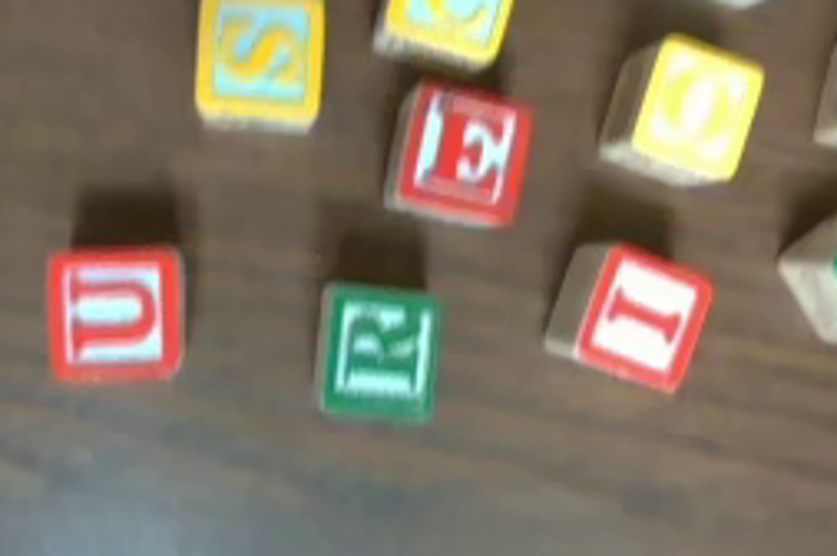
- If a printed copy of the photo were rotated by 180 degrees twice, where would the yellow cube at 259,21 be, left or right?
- Left.
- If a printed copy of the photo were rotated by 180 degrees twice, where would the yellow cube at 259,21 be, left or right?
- Left.
